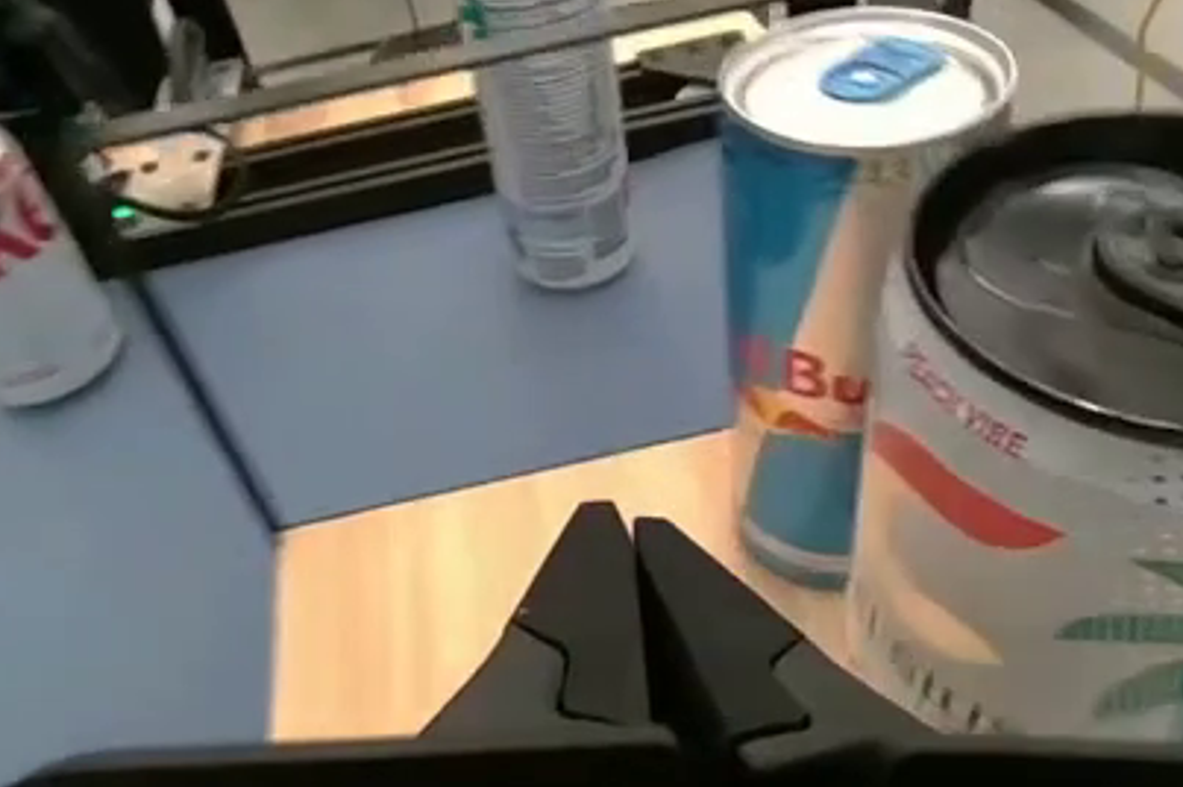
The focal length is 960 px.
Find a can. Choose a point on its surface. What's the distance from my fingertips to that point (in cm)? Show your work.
Where the fingertips would meet: at (640, 562), depth ≈ 10.9 cm
Can: at (864, 89), depth ≈ 17.1 cm
Forward = object depth − fingertip depth = 17.1 − 10.9 = 6.2 cm
Right of the fingertips ≈ 4.6 cm
Down from the fingertips ≈ -7.4 cm
Distance = √(forward² + right² + down²) = √(6.2² + 4.6² + (-7.4)²) = 10.7 cm
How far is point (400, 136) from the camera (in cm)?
52.8
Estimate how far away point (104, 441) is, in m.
0.413
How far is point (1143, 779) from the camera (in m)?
0.036
